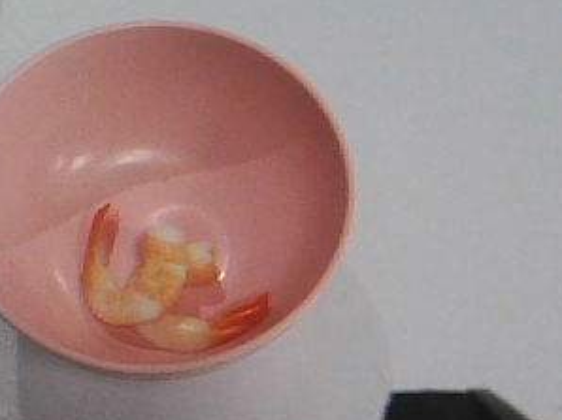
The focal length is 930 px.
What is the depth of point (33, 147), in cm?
34.0
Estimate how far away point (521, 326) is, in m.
0.344
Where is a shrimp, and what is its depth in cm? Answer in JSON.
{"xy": [176, 332], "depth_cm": 32.5}
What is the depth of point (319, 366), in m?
0.339
